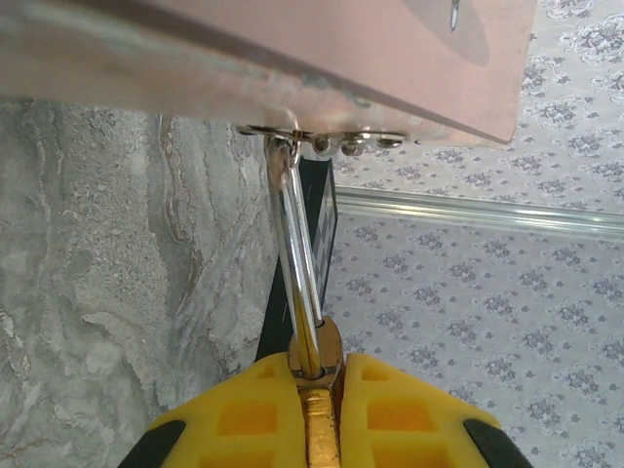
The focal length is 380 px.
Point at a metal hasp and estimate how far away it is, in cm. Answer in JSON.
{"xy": [283, 153], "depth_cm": 6.8}
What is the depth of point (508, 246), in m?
0.753
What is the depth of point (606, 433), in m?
0.585
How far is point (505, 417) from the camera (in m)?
0.613
